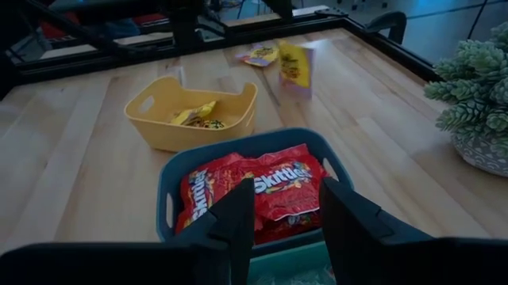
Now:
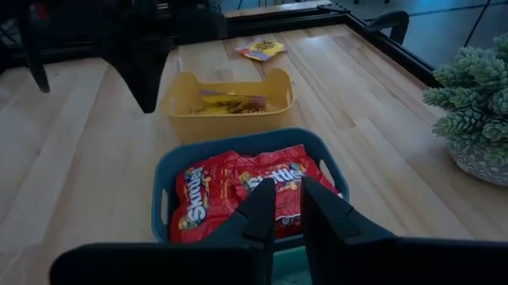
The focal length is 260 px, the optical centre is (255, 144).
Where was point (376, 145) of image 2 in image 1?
[380, 143]
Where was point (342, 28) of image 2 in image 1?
[341, 31]
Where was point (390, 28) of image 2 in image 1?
[388, 29]
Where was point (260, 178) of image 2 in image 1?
[264, 178]
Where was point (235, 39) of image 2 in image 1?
[235, 47]
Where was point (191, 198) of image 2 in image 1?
[196, 200]
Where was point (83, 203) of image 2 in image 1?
[90, 211]
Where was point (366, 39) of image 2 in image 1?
[365, 41]
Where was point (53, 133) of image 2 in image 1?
[60, 145]
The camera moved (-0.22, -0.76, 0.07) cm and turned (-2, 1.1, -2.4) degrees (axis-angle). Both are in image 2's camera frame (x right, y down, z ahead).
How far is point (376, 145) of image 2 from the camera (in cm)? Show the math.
Match in image 1: (380, 143)
Lens distortion: small
Corrected for the turn = (380, 143) rotated by (2, -1.1, 2.4) degrees = (374, 139)
Parallax in y = 139 - 145 = -6 px, too small to triangulate
Depth by eye ≈ 32.0 cm
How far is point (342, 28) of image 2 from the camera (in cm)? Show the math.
Match in image 1: (341, 31)
Lens distortion: small
Corrected for the turn = (341, 31) rotated by (2, -1.1, 2.4) degrees = (342, 24)
Parallax in y = 24 - 28 = -4 px, too small to triangulate
Depth by eye ≈ 58.7 cm
